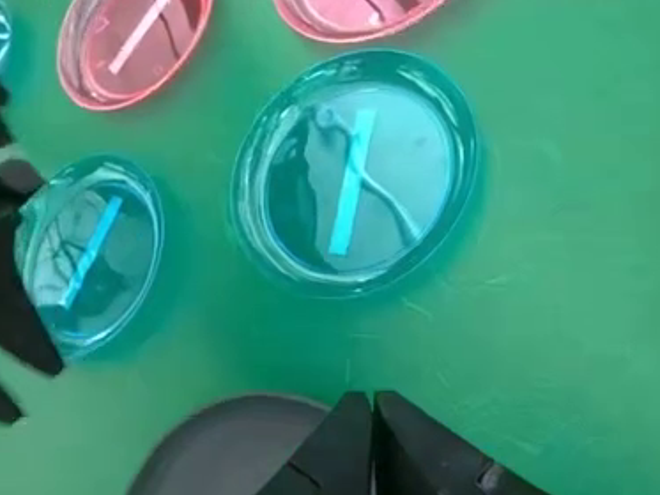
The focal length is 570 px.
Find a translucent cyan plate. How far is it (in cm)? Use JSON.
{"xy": [358, 154], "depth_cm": 35.0}
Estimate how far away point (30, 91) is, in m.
0.511
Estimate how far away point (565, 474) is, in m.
0.264
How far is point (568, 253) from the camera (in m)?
0.284
